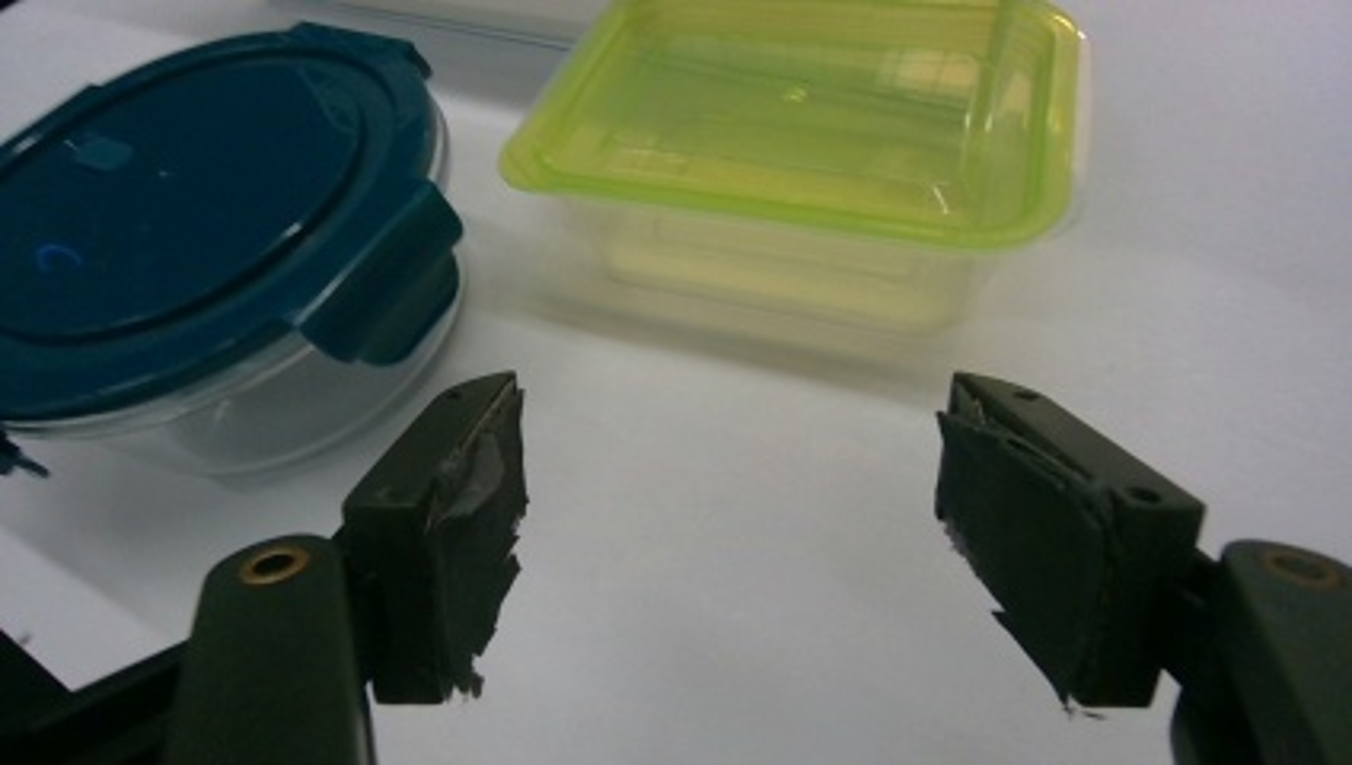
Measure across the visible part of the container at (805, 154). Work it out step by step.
True span ~ 15.2 cm
Edges: (502, 165), (1076, 165)
Apparent span = 1076 - 502 = 574 px
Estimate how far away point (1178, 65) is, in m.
0.261
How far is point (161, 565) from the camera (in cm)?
20.0
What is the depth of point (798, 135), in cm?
26.5
